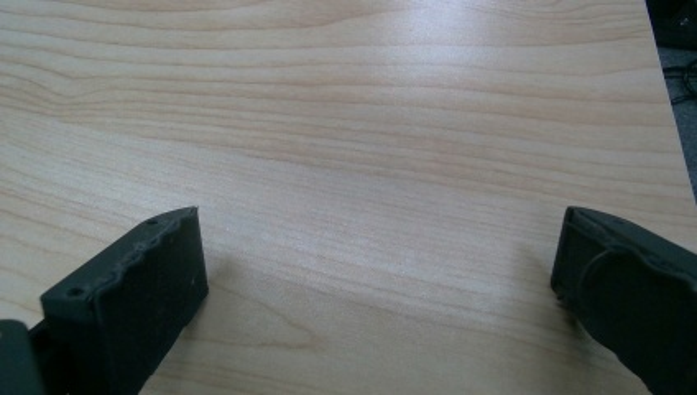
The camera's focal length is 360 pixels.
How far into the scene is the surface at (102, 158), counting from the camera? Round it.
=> 12 centimetres
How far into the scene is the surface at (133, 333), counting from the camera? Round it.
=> 6 centimetres
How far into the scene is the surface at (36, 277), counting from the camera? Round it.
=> 10 centimetres
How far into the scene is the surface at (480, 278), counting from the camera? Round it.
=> 10 centimetres
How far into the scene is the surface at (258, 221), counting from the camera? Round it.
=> 11 centimetres
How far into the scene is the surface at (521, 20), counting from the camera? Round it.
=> 14 centimetres
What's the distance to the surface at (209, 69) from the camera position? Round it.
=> 13 centimetres
